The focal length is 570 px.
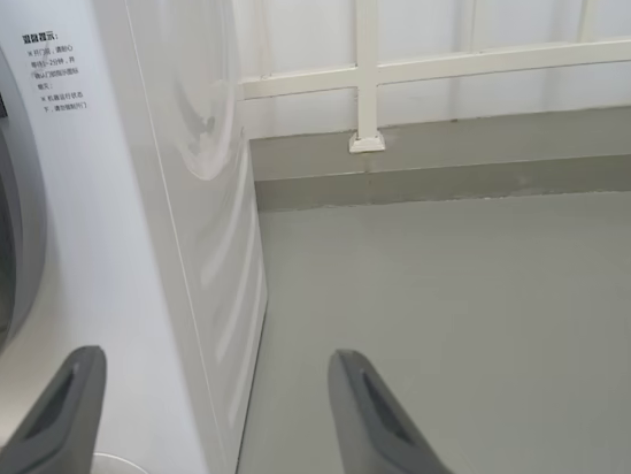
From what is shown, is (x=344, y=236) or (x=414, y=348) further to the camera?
(x=344, y=236)

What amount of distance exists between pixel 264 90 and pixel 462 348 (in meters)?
0.656

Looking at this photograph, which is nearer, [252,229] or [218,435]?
[218,435]

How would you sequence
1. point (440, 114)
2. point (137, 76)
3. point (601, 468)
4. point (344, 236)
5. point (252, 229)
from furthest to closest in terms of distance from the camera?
point (440, 114) → point (344, 236) → point (252, 229) → point (601, 468) → point (137, 76)

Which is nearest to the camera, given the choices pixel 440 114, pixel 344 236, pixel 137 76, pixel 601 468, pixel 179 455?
pixel 137 76

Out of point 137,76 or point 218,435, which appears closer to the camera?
point 137,76

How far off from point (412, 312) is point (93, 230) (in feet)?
1.917

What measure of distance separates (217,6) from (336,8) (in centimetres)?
59.7

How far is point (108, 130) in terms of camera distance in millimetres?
335

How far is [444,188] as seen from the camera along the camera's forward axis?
46.54 inches

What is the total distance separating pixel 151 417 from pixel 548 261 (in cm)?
71.0

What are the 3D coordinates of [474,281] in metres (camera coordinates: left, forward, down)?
(-0.236, 0.925, 0.069)

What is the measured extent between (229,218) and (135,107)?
10.89 inches

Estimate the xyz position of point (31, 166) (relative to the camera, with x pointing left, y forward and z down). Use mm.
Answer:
(178, 332, -46)

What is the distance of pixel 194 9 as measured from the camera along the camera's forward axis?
0.493m

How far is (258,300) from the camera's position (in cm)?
79.7

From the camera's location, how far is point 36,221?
344mm

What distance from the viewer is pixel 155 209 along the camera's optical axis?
38.2 centimetres

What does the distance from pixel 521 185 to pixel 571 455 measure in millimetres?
650

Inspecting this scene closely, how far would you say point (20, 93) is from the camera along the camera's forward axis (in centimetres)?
32.8

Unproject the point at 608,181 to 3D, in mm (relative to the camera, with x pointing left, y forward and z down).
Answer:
(-529, 1167, -100)

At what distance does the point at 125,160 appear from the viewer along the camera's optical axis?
345 mm

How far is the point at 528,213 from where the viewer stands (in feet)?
3.621
